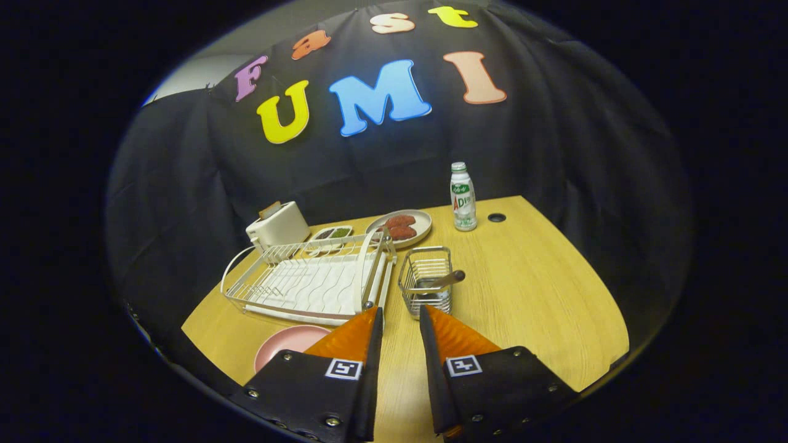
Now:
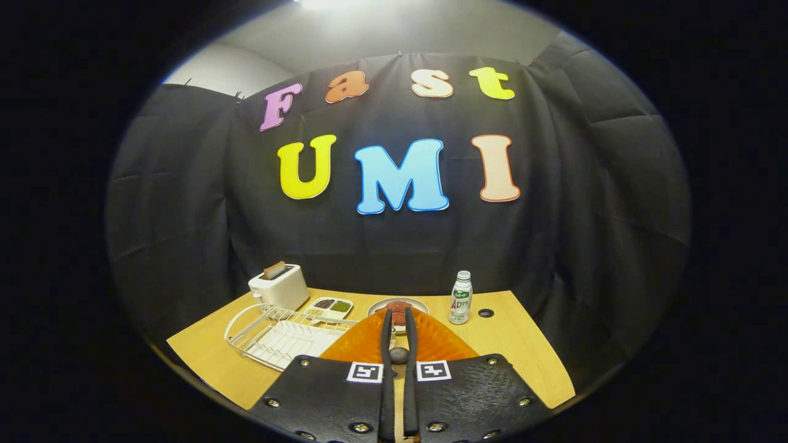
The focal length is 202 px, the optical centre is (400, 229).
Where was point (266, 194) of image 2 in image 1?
[253, 149]
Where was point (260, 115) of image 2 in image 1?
[234, 91]
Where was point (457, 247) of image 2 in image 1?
[451, 151]
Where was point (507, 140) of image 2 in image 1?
[480, 55]
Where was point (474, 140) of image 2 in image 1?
[445, 57]
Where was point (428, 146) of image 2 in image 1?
[399, 65]
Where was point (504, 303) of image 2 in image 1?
[516, 207]
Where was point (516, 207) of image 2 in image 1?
[506, 109]
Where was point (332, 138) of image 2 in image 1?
[305, 82]
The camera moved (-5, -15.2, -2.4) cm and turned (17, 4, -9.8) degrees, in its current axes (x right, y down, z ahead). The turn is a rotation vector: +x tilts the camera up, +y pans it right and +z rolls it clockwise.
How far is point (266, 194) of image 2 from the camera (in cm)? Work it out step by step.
Match in image 1: (253, 149)
Lens distortion: too large to triangulate
Depth ≈ 80.9 cm
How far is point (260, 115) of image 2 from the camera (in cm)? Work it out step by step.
Match in image 1: (234, 91)
Lens distortion: too large to triangulate
Depth ≈ 74.6 cm
